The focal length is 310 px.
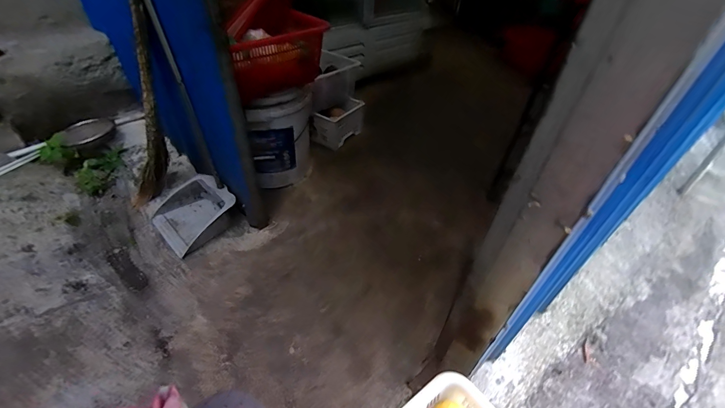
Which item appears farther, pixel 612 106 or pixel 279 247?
pixel 279 247

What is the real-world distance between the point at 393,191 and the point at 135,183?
107.7 cm

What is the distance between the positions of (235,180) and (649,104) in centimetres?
103.5

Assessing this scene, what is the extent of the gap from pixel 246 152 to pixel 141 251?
21.19 inches

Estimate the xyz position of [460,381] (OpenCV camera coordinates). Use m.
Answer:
(0.165, 0.298, 0.526)

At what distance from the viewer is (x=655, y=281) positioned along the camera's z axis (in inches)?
45.11

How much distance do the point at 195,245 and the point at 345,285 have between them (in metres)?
0.524

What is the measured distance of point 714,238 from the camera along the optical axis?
53.08 inches

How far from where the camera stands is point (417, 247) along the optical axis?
113.7cm

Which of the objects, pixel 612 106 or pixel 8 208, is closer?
pixel 612 106

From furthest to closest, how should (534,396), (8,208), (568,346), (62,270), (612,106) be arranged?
1. (8,208)
2. (62,270)
3. (568,346)
4. (534,396)
5. (612,106)

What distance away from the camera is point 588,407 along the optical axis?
0.809 metres

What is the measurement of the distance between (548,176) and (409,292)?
0.715 m

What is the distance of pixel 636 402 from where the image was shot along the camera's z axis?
0.829m

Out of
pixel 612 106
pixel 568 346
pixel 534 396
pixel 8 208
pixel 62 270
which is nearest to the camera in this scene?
pixel 612 106

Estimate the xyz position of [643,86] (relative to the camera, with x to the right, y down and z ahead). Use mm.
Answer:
(226, -95, 253)

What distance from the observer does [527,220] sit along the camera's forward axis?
38.4 centimetres

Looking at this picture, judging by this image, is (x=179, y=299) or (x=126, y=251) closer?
(x=179, y=299)

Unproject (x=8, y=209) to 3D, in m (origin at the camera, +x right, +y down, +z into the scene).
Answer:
(-1.268, 0.020, 1.122)

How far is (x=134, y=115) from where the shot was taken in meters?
1.712

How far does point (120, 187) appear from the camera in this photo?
135.3 cm

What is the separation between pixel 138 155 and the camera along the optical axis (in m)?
1.477

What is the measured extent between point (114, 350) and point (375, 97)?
2.006 m
